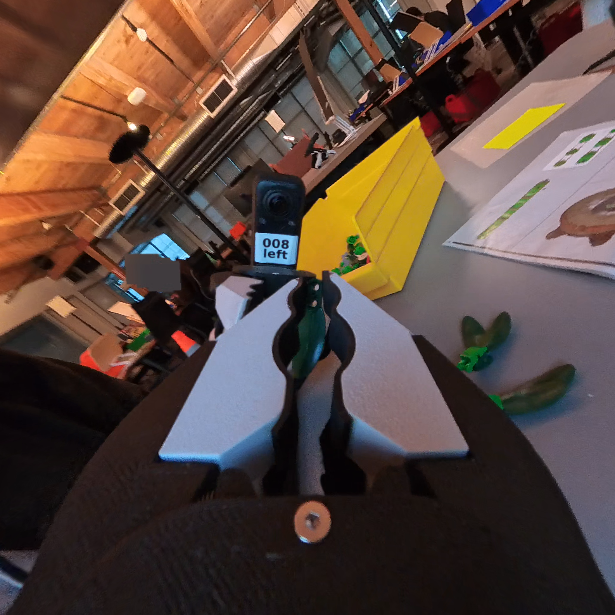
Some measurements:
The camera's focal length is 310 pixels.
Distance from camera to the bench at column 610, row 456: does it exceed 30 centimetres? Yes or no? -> no
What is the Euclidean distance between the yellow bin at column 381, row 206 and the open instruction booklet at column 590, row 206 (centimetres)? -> around 17.7 centimetres
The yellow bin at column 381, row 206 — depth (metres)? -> around 0.339 metres
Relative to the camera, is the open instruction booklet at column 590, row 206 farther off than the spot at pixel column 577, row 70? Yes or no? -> no
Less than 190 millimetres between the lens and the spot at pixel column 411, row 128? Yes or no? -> no
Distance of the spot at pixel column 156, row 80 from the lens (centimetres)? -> around 504.6 centimetres
